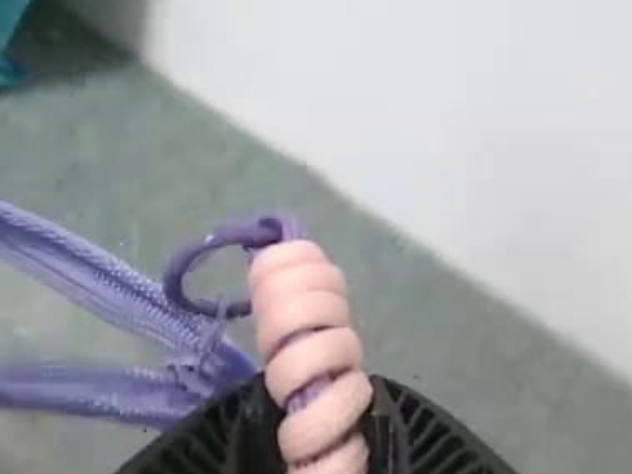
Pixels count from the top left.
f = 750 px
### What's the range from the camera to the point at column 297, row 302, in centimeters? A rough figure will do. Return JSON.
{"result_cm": 12}

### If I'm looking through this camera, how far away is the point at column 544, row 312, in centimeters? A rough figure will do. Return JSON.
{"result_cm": 47}

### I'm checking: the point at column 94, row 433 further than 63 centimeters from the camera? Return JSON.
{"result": false}

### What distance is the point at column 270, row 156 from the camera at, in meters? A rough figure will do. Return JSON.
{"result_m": 0.54}

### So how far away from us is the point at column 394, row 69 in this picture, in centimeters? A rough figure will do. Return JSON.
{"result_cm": 48}

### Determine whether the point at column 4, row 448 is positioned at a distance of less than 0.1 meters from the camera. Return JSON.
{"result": false}

